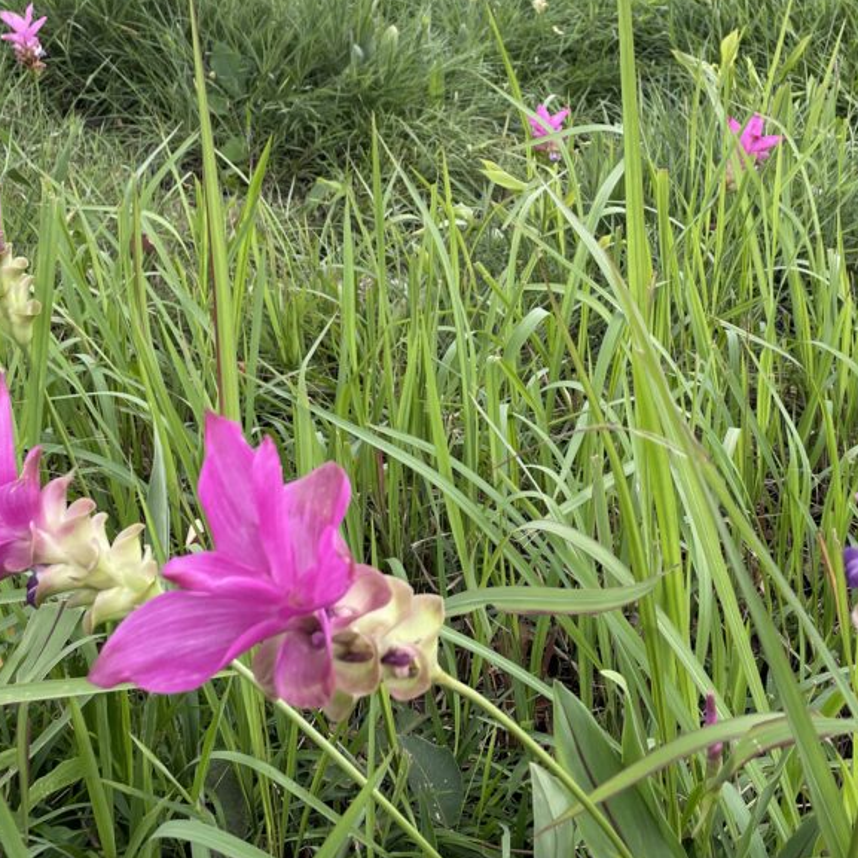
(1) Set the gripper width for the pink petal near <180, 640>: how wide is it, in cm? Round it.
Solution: 4
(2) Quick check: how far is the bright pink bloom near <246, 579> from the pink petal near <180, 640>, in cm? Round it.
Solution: 3
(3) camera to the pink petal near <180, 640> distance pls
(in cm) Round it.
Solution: 44
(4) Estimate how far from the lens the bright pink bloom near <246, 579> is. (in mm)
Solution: 439
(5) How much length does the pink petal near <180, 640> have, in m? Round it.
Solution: 0.07
